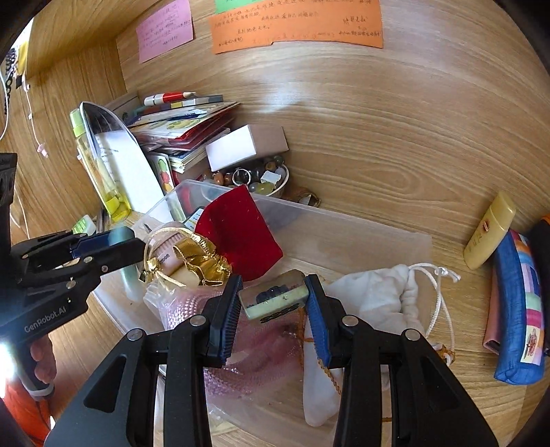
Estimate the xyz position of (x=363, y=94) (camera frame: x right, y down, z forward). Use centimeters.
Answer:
(9.6, -14.0, 17.4)

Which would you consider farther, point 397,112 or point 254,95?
point 254,95

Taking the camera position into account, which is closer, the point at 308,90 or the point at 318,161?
the point at 308,90

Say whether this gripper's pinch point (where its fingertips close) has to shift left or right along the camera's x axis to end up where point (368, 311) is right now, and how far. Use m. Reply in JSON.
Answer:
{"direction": "right", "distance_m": 0.049}

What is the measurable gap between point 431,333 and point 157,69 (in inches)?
20.58

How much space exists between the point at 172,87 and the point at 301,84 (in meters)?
0.222

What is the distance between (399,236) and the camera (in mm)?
143

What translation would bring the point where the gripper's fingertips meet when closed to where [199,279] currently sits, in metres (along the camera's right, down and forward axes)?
(-0.049, -0.003, 0.004)

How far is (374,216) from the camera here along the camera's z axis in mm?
262

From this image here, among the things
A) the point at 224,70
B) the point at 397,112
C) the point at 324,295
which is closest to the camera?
the point at 324,295

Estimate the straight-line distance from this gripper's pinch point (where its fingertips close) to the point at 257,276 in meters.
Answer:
0.052

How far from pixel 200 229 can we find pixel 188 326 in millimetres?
85

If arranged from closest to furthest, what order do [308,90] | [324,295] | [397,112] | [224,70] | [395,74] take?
[324,295] → [395,74] → [397,112] → [308,90] → [224,70]

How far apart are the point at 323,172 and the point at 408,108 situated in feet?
0.448

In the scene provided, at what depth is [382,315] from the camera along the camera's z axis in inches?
3.51

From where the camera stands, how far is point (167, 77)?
25.6 centimetres

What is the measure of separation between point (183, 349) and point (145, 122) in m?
0.292

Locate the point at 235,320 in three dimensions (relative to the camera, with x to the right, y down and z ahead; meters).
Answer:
(-0.017, 0.044, 0.094)

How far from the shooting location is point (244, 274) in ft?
0.548

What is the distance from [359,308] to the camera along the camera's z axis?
0.104m

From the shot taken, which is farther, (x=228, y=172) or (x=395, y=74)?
(x=228, y=172)

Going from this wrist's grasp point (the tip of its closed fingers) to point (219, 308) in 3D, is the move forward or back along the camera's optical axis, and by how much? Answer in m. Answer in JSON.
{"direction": "back", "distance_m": 0.042}

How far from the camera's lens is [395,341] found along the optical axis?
0.067 metres

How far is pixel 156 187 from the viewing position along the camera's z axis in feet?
0.794

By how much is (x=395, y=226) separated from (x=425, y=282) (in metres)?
0.164

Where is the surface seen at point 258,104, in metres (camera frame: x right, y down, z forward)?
(-0.017, -0.158, 0.239)

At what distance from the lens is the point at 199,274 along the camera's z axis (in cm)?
13.4
